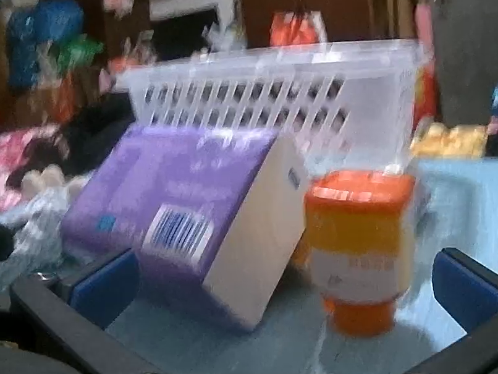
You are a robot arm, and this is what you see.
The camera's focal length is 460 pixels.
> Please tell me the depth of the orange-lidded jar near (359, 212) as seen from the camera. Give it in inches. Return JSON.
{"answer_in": 7.7}
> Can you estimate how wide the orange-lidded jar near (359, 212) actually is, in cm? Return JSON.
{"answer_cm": 4.8}
